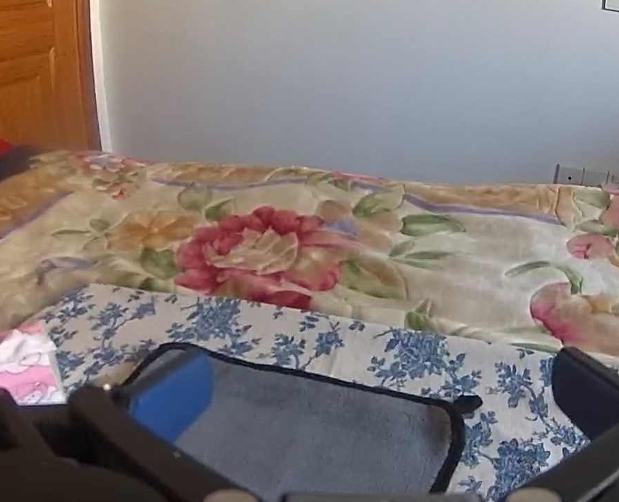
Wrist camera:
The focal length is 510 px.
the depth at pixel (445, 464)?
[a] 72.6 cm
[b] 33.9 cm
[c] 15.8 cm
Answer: b
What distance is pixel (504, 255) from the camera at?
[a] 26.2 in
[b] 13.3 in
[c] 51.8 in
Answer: a
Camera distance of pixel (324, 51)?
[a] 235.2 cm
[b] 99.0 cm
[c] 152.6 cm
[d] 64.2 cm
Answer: c
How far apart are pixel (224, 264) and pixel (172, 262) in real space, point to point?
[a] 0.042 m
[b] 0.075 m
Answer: b
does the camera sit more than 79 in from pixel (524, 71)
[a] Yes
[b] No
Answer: b
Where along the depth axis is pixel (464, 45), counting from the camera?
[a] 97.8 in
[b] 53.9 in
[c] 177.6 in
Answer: b
